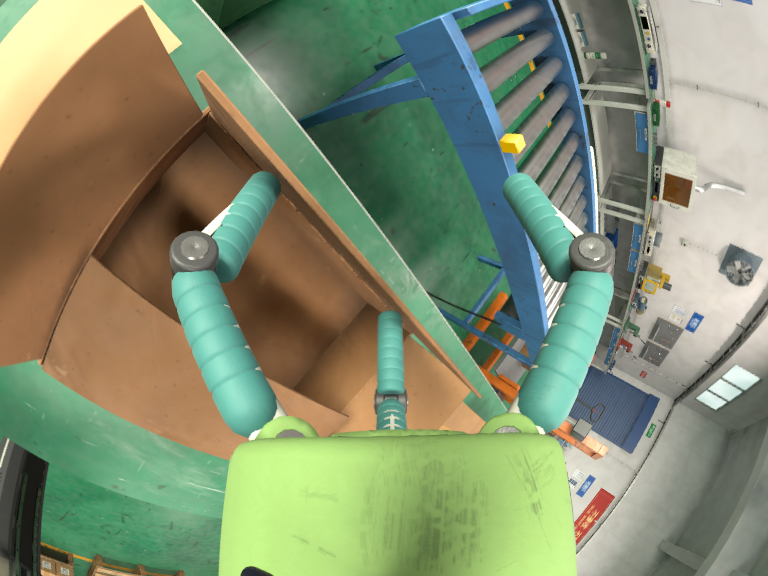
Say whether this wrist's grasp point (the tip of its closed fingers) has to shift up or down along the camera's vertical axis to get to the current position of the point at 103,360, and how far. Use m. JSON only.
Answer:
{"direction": "down", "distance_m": 0.076}

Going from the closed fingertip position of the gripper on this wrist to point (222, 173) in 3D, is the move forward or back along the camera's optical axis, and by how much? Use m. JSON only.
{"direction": "forward", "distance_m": 0.113}

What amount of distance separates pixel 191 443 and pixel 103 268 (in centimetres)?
18.1

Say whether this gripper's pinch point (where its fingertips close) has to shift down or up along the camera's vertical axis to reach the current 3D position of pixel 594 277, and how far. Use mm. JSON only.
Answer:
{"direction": "down", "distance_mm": 20}

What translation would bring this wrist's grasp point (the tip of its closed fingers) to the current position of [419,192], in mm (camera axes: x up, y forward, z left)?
(447, 1263, -171)

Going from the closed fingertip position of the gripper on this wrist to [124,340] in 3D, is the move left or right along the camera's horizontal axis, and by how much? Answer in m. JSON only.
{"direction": "left", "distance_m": 0.186}

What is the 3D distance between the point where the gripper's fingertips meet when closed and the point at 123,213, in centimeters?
20.1

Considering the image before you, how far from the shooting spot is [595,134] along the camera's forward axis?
2.127 meters

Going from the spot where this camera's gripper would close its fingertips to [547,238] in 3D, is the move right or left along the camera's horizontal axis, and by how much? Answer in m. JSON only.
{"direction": "right", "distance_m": 0.045}

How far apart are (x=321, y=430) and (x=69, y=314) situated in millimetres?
266

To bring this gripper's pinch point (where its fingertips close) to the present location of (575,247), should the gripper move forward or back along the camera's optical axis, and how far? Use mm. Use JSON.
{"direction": "back", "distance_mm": 60}

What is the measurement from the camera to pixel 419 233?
58.48 inches

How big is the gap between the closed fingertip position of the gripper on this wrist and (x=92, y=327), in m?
0.211

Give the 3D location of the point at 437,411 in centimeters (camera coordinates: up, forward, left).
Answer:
(-14.0, 31.0, -6.1)

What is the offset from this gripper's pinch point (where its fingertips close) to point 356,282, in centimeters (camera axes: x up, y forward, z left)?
(-1.7, 17.8, 3.2)

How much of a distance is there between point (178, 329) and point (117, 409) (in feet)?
0.349

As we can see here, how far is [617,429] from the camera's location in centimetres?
526.0

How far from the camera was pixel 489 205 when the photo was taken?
23.54 inches

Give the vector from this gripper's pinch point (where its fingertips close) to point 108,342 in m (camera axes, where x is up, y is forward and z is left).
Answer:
(-0.061, 0.013, 0.199)

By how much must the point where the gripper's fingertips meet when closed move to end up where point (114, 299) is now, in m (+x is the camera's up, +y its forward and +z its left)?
(-0.030, 0.008, 0.180)
